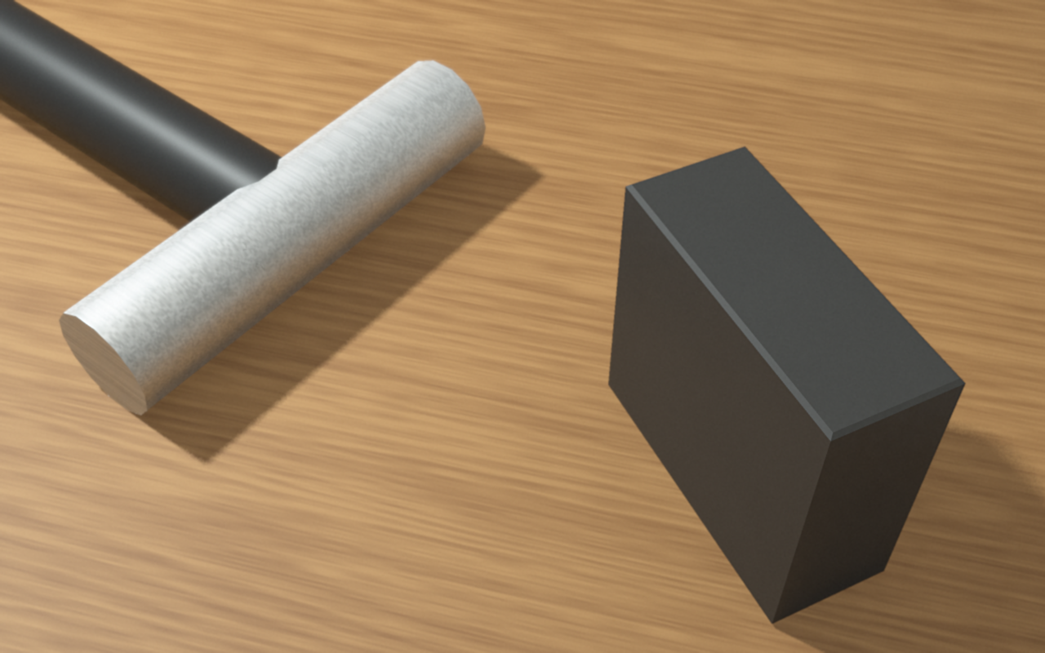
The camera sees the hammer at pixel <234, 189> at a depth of 279 millimeters.
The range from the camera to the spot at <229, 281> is 262 millimeters.
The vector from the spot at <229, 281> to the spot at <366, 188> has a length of 41 millimeters.
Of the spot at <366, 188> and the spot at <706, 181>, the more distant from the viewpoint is the spot at <366, 188>.
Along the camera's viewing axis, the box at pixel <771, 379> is 199 millimeters out.
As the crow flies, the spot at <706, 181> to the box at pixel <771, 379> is 45 millimeters.
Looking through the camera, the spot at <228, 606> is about 235 millimeters away.
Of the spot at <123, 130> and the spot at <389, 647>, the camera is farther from the spot at <123, 130>.
